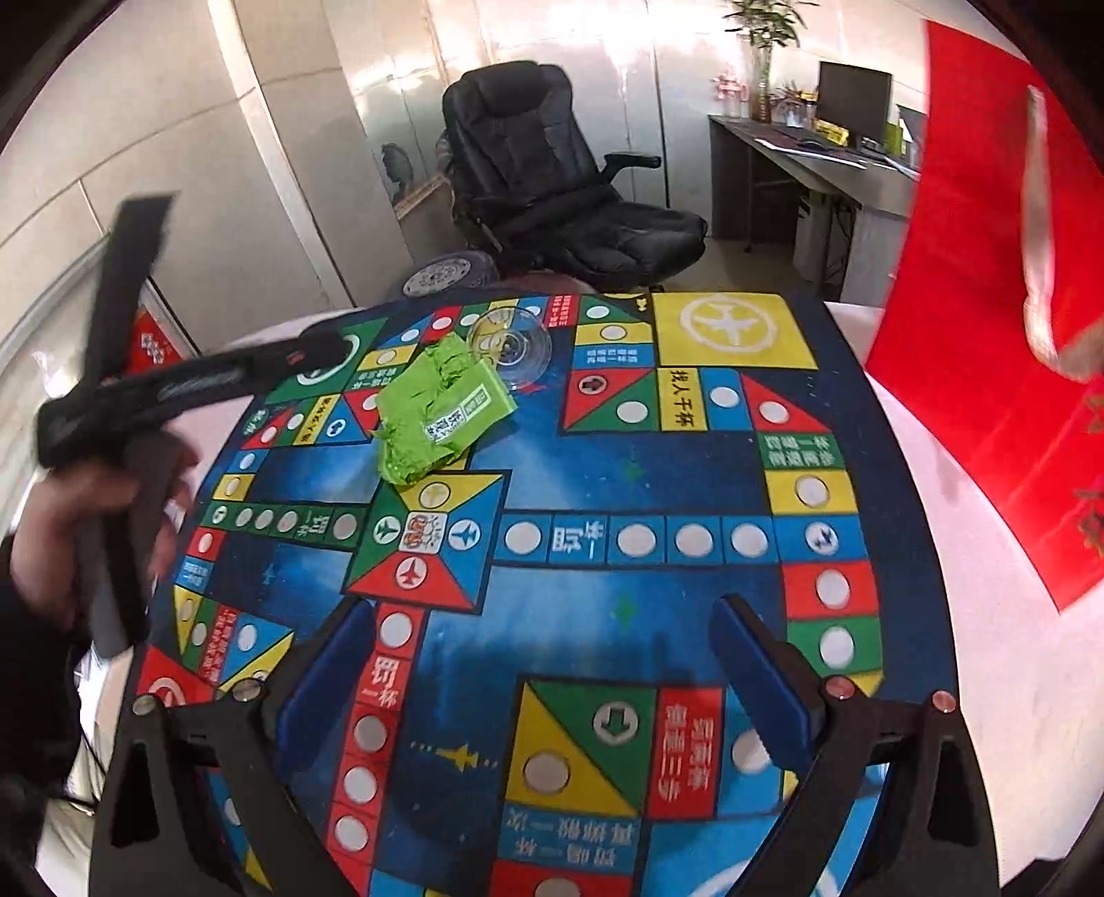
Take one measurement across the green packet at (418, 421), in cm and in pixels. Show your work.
Physical size: about 9.4 cm
Edges: (380, 453), (490, 363)
Size in pixels = sqrt((490 - 380)^2 + (453 - 363)^2) = 142 px
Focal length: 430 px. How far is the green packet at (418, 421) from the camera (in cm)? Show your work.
Distance = focal length * physical size / size in pixels = 430 * 9.4 / 142 = 28.5 cm
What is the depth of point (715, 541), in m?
0.205
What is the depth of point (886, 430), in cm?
21.9
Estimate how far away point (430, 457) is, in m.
0.262
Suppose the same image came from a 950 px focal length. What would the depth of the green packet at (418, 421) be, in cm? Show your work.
Distance = focal length * physical size / size in pixels = 950 * 9.4 / 142 = 62.9 cm
